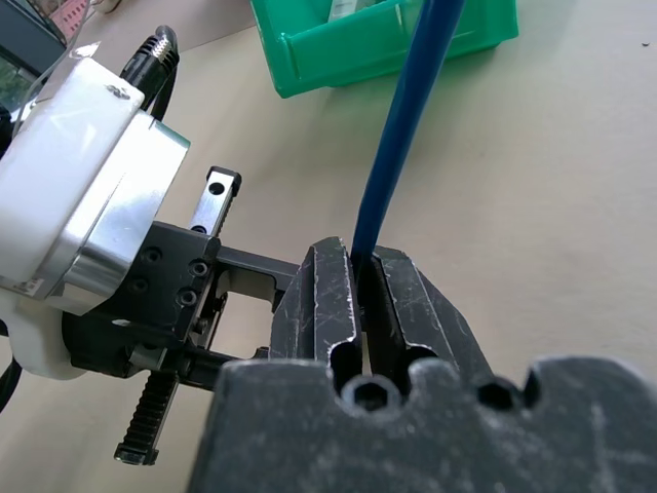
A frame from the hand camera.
Question: What distance is the spot at x=66, y=237 from the camera at in centimetres?
Answer: 7.6

Question: What distance is the spot at x=50, y=144 from the camera at in centimetres?
Answer: 7.7

Question: What distance is the spot at x=520, y=213 from the camera at in centimetres?
Answer: 15.4

